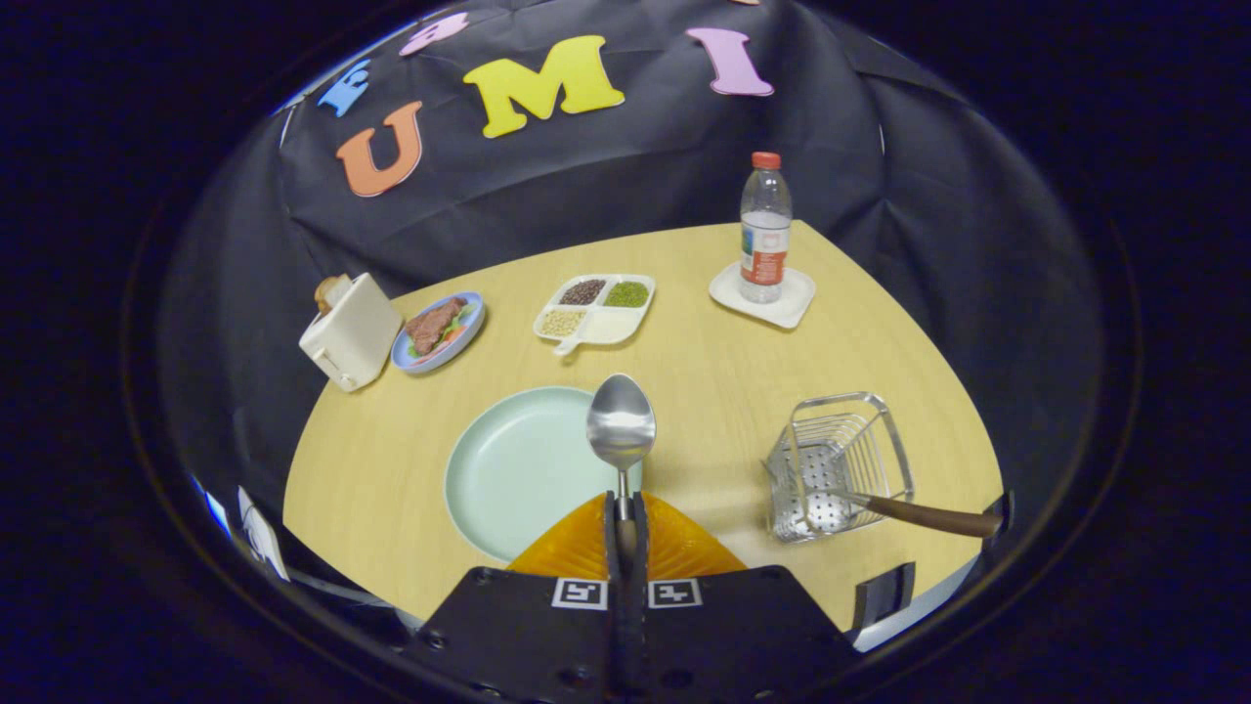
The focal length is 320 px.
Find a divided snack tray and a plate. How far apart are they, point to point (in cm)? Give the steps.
Divided snack tray: at (606, 326), depth ≈ 41.8 cm
Plate: at (528, 472), depth ≈ 27.6 cm
Gap across the image ≈ 18.9 cm
Depth gap = 41.8 - 27.6 = 14.2 cm
Straight-line distance = √(gap across the image² + depth gap²) = √(18.9² + 14.2²) = 23.6 cm
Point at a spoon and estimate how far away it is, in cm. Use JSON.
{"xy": [619, 417], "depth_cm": 16.4}
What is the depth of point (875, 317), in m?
0.34
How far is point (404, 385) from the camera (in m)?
0.42
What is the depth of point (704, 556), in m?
0.08
